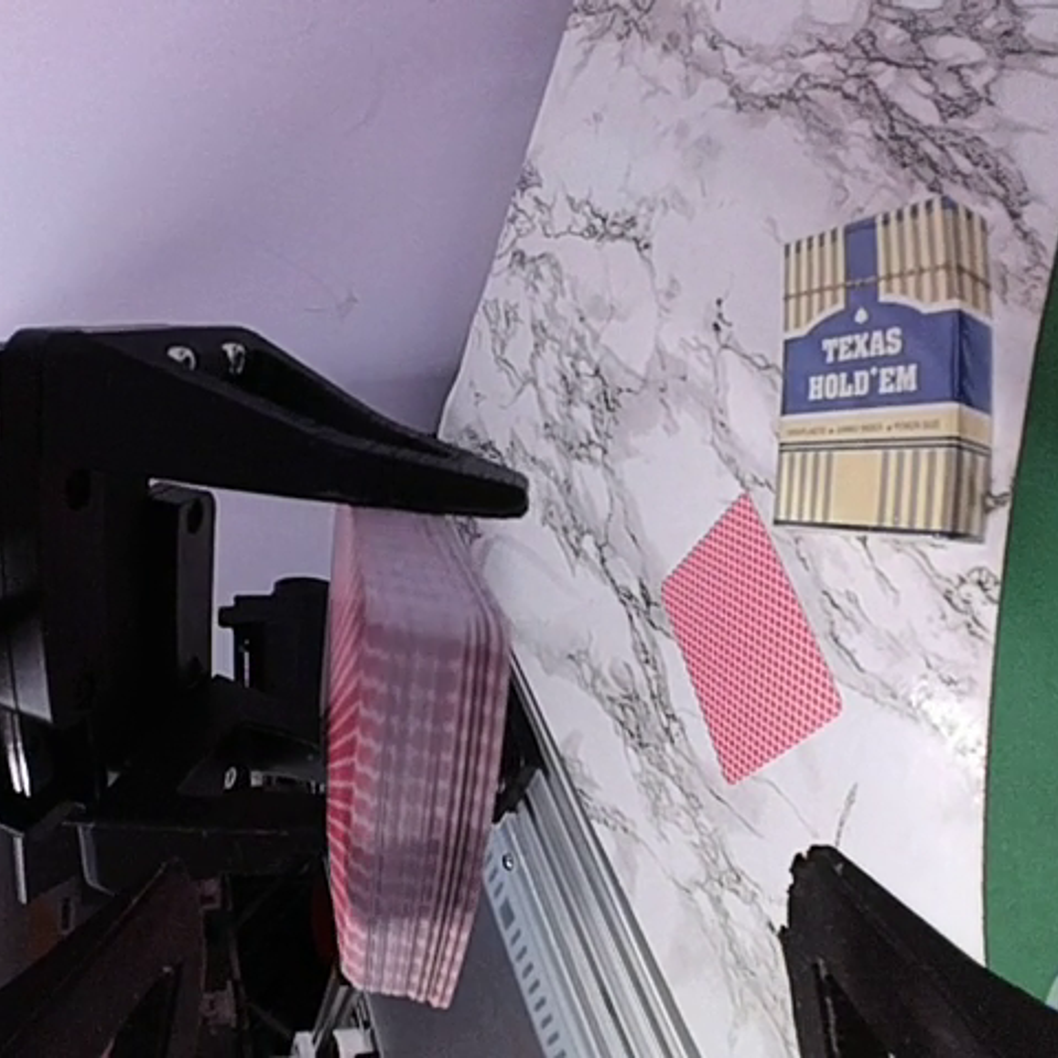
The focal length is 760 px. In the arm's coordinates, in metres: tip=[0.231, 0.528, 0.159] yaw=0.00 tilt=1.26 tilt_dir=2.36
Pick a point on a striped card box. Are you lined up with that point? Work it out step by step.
Striped card box: at (887, 362)
Going straight down, the gripper lands at: (497, 908)
Gap right in the image: about -0.010 m (measured parallel to the ground, though from here the point appears right of the landing spot)
Gap up in the image: about 0.114 m
Image right, in the arm's axes = (cos(yaw), sin(yaw)) = (cos(0.00), sin(0.00)) = (1.000, 0.000)
Image up, in the arm's axes = (-sin(yaw), cos(yaw)) = (0.000, 1.000)
Move = gap right * image right + gap up * image up = -0.010 * (1.000, 0.000) + 0.114 * (0.000, 1.000) = (-0.010, 0.114) m
Goal = tip + move = (0.231, 0.528) + (-0.010, 0.114) = (0.221, 0.642) m
Length of the move = sqrt((-0.010)^2 + 0.114^2) = 0.114 m
Lined up (within 0.02 m)? 0.114 >= 0.02, so no
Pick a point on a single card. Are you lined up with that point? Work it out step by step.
Single card: at (748, 638)
Going straight down, the gripper lands at: (497, 908)
Gap right in the image: about -0.101 m (measured parallel to the ground, though from here the point appears right of the landing spot)
Gap up in the image: about 0.055 m
Image right, in the arm's axes = (cos(yaw), sin(yaw)) = (cos(0.00), sin(0.00)) = (1.000, 0.000)
Image up, in the arm's axes = (-sin(yaw), cos(yaw)) = (0.000, 1.000)
Move = gap right * image right + gap up * image up = -0.101 * (1.000, 0.000) + 0.055 * (0.000, 1.000) = (-0.101, 0.055) m
Goal = tip + move = (0.231, 0.528) + (-0.101, 0.055) = (0.130, 0.583) m
Length of the move = sqrt((-0.101)^2 + 0.055^2) = 0.115 m
Lined up (within 0.02 m)? 0.115 >= 0.02, so no
